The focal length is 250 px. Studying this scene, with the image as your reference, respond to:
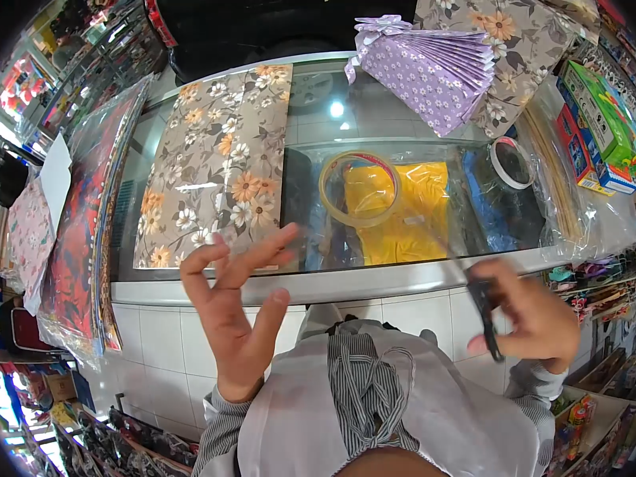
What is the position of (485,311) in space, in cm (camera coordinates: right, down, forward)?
(14.0, 6.0, 16.3)

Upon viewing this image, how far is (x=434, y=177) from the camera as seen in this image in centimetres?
42.3

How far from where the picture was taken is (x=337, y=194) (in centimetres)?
44.6

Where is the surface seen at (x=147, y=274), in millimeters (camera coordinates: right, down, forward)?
(-206, 41, 241)

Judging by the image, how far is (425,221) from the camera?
412 millimetres

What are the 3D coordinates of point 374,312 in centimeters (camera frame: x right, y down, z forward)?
(29.5, 38.9, 122.7)

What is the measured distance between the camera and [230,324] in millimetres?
160

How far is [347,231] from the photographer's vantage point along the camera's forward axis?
425mm

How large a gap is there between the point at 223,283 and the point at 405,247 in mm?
319

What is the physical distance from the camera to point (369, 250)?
0.397 metres

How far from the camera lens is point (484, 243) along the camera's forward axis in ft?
1.249

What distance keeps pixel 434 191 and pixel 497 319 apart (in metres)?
0.294

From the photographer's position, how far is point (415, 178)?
1.437ft

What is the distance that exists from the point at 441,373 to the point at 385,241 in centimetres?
23.9

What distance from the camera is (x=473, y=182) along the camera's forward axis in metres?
0.390

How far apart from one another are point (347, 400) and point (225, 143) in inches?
12.89
